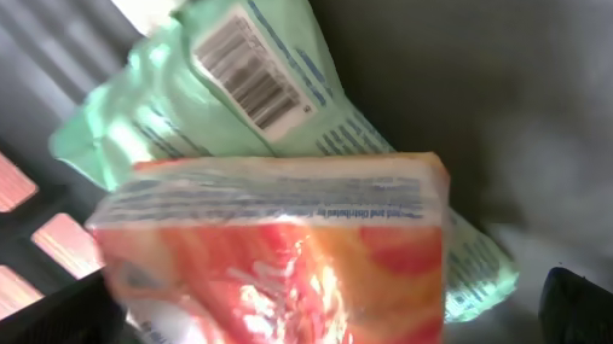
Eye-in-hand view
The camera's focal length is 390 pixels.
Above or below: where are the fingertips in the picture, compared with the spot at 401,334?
above
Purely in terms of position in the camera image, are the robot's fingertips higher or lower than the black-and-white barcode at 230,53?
lower
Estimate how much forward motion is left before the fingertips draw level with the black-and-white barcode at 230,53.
~1.8 cm
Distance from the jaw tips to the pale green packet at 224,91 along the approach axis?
~1.7 cm
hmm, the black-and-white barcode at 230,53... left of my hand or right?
left
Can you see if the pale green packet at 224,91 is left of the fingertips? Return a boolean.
true
